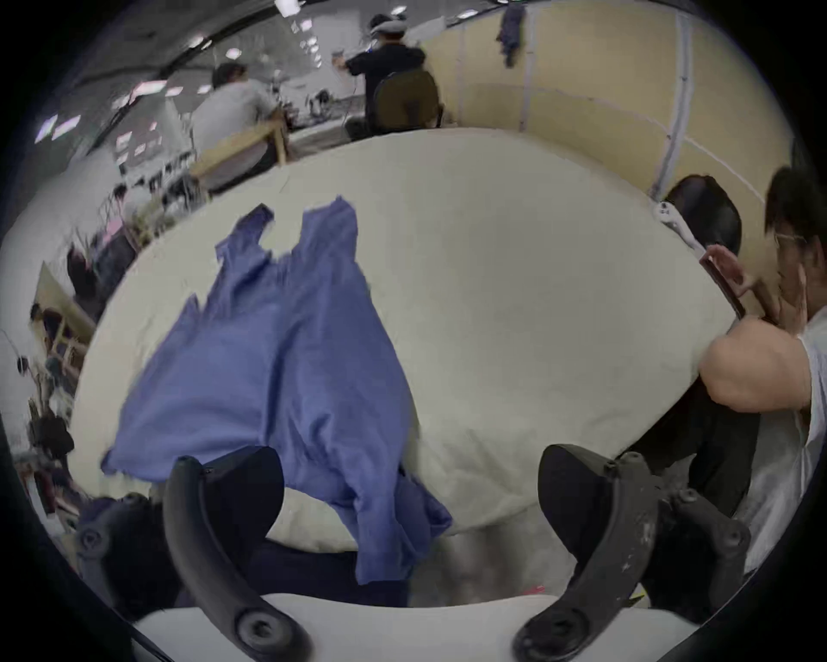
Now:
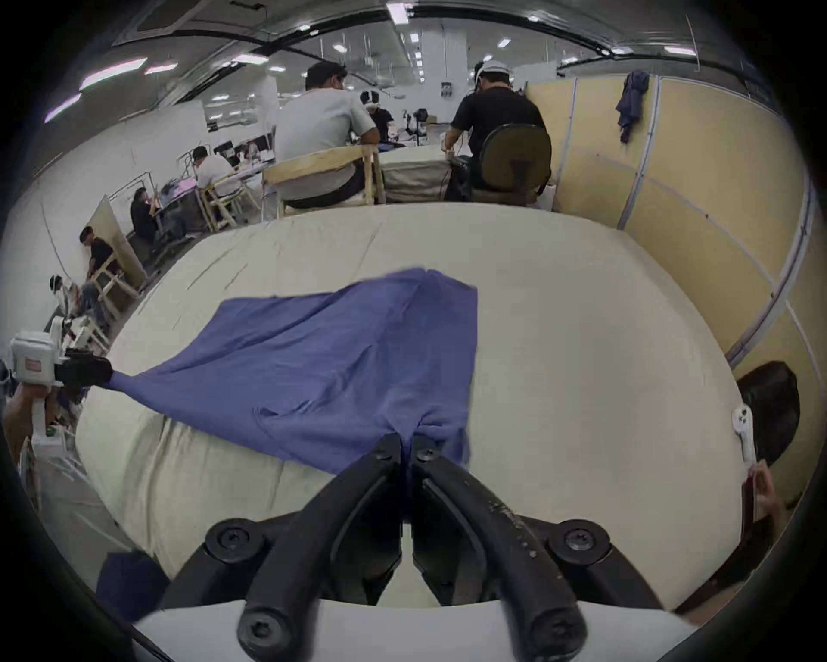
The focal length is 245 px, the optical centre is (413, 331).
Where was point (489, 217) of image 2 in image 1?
[385, 141]
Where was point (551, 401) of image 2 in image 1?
[446, 201]
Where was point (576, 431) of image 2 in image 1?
[474, 211]
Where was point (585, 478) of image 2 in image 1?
[495, 233]
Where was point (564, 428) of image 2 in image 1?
[461, 211]
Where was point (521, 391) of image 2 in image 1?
[418, 202]
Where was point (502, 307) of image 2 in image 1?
[397, 174]
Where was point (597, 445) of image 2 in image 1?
[498, 216]
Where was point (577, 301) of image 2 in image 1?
[463, 161]
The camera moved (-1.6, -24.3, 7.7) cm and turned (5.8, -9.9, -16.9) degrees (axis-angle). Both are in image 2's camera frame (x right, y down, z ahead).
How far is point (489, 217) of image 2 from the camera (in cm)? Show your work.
Match in image 1: (385, 141)
Lens distortion: too large to triangulate
Depth by eye ≈ 70.6 cm
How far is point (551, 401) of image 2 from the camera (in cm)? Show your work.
Match in image 1: (446, 201)
Lens distortion: too large to triangulate
Depth by eye ≈ 29.7 cm
